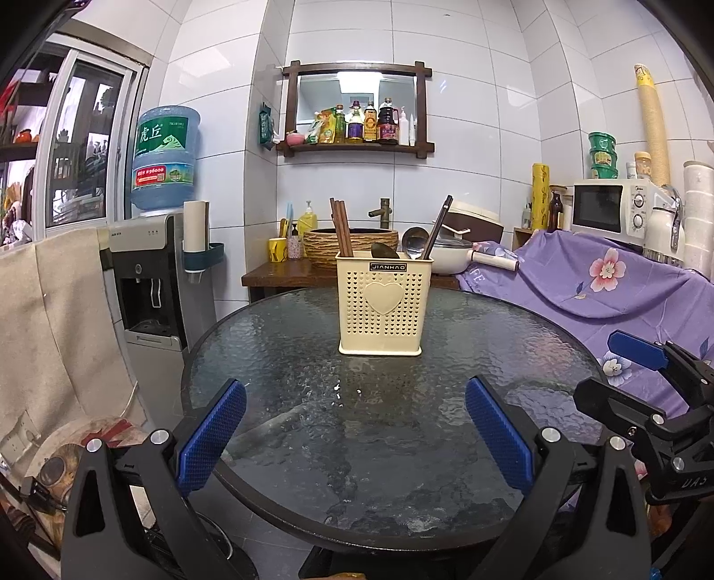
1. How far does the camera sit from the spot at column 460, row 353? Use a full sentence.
The spot at column 460, row 353 appears at a camera distance of 43.9 cm.
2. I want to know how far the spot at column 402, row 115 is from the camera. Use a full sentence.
The picture puts the spot at column 402, row 115 at a depth of 108.3 cm.
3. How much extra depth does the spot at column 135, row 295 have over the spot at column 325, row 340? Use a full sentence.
The range offset of the spot at column 135, row 295 beyond the spot at column 325, row 340 is 28.6 cm.
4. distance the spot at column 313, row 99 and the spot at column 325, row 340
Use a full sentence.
Taking depth into account, the spot at column 313, row 99 and the spot at column 325, row 340 are 130.9 cm apart.
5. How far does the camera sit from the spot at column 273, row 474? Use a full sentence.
Looking through the camera, the spot at column 273, row 474 is about 20.7 cm away.
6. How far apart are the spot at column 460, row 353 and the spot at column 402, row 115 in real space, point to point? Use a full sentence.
The distance separating the spot at column 460, row 353 and the spot at column 402, row 115 is roughly 116.8 cm.
